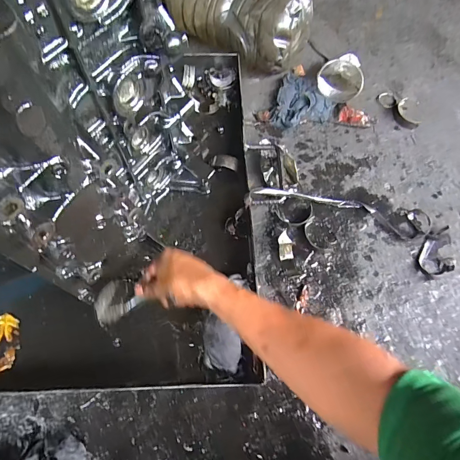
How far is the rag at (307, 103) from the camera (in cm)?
75.1
